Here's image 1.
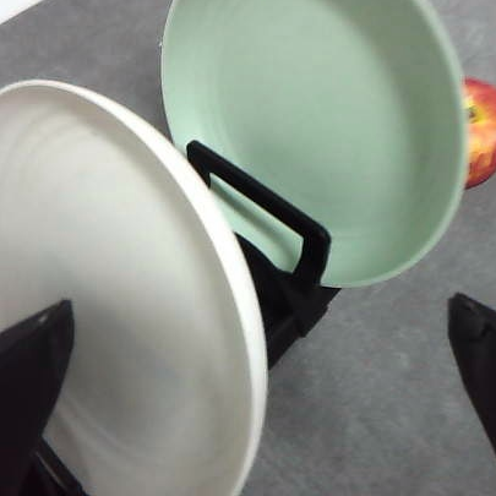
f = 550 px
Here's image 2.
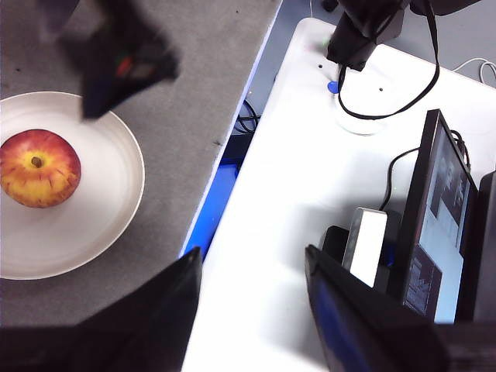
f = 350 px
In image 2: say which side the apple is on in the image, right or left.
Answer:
Left.
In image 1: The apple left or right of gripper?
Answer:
Right.
